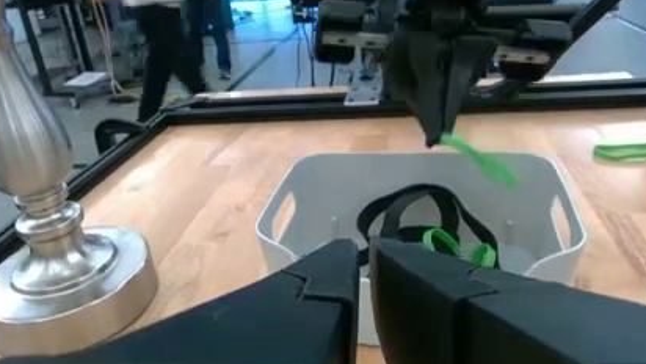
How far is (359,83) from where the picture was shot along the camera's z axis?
2.676 ft

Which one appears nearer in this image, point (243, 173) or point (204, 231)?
point (204, 231)

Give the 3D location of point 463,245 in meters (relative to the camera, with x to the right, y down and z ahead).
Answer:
(0.107, 0.048, 0.393)

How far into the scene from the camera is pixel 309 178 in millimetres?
422

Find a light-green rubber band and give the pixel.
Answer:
(488, 163)

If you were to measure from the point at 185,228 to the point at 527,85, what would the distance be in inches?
19.99

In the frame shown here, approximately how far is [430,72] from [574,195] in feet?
0.742

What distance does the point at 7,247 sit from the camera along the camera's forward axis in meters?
0.475

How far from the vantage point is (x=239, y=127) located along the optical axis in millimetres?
757

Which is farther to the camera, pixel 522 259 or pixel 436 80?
pixel 522 259

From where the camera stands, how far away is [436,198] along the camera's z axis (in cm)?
40.2

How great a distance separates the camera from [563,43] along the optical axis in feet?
1.189

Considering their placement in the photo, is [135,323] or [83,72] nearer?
[135,323]

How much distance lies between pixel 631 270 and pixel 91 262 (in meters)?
0.405

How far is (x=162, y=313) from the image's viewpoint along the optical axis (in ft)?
1.280

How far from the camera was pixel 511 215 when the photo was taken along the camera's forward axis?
402mm

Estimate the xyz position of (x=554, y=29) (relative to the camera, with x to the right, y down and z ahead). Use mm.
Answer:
(166, -110, 365)

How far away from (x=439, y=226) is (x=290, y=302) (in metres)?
0.351
